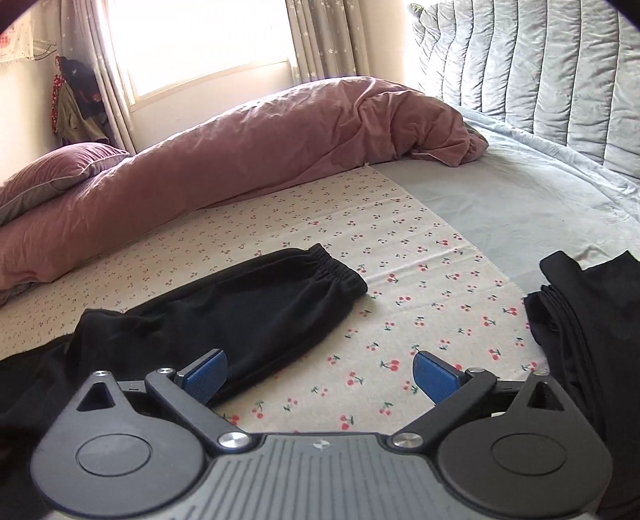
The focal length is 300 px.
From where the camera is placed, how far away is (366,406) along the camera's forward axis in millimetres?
232

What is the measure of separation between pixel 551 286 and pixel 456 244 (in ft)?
0.559

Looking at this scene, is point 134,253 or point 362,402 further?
point 134,253

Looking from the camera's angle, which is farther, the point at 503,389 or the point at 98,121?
the point at 98,121

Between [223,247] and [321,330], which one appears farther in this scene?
[223,247]

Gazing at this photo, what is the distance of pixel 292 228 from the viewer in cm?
48.9

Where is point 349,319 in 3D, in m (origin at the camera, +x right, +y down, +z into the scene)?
(0.027, 0.039, 0.314)

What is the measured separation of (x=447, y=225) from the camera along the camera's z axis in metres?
0.423

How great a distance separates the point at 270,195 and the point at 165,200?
23.4 cm

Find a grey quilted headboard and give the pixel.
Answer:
[539, 72]

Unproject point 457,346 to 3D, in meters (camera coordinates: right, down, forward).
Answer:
(0.127, 0.061, 0.261)

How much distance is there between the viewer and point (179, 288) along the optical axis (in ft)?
1.261

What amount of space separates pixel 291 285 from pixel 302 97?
0.528 m

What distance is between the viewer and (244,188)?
2.015 feet

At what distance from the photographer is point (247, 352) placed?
28.8cm

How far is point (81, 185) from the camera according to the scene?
21.34 inches

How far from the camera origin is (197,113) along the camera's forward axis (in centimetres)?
193.4

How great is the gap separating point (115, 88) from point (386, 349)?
2.621 m
